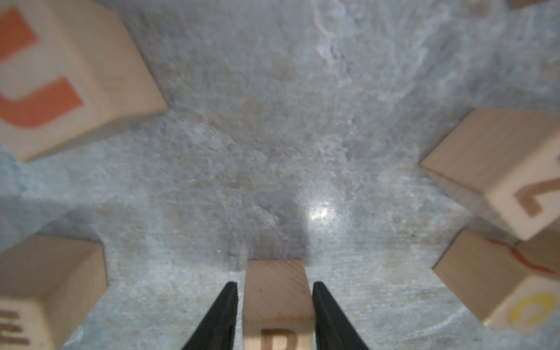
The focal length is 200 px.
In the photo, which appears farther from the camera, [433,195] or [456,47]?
[433,195]

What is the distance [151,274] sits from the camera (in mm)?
103

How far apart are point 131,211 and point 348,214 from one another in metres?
0.102

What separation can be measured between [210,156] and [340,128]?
0.055 m

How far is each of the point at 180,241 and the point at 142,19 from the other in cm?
8.5

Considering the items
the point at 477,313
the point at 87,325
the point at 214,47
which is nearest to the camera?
the point at 214,47

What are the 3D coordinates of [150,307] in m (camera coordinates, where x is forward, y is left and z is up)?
(0.112, 0.072, -0.069)

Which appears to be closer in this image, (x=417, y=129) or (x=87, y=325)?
(x=417, y=129)

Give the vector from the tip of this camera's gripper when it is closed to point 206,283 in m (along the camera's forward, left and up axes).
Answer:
(0.013, 0.038, -0.004)

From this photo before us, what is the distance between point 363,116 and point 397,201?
0.146 ft

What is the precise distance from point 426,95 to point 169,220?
0.400 feet

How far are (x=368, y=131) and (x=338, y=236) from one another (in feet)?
0.167

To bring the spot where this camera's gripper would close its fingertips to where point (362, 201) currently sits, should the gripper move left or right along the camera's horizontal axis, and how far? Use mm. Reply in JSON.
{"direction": "right", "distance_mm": 42}

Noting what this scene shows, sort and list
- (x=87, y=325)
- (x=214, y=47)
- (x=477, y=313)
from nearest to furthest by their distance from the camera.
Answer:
(x=214, y=47)
(x=477, y=313)
(x=87, y=325)

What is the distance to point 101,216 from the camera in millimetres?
90

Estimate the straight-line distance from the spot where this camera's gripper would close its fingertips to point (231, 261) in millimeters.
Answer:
27

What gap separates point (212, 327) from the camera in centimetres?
6.5

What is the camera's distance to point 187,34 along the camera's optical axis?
0.218 feet

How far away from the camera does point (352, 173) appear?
8.9 centimetres

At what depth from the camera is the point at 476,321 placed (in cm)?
13.5

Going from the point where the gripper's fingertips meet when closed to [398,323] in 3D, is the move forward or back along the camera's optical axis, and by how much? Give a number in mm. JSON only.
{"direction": "forward", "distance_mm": 35}

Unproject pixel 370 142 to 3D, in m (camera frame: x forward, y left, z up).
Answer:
(0.084, -0.041, 0.014)

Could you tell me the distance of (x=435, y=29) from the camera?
0.230 feet

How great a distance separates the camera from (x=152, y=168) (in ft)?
0.271

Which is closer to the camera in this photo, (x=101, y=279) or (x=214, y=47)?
(x=214, y=47)

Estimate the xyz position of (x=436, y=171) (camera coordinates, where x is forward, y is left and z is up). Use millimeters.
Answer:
(79, -65, 3)

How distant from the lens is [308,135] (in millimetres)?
81
